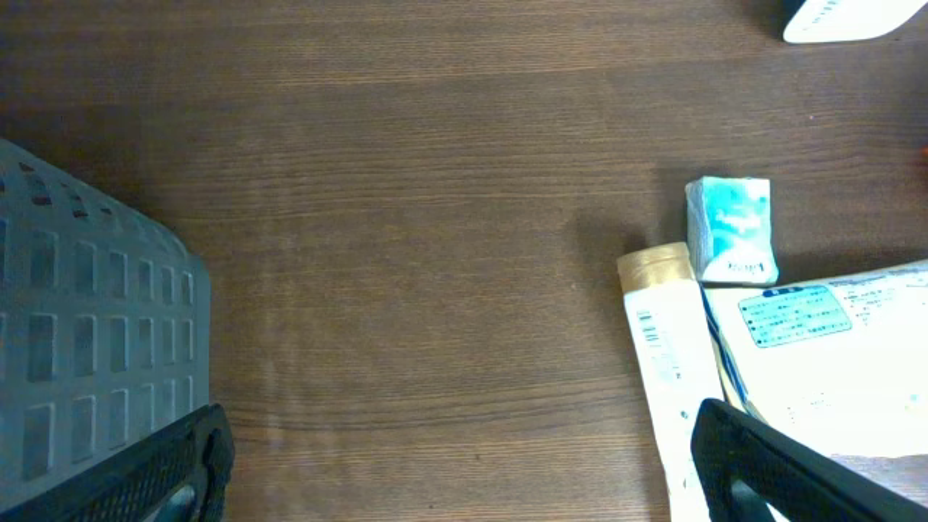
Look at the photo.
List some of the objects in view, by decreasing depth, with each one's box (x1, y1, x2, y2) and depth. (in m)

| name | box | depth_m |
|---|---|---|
| small blue packet | [686, 177, 779, 284] | 0.323 |
| white tube | [618, 242, 722, 521] | 0.301 |
| gray plastic basket | [0, 141, 210, 512] | 0.226 |

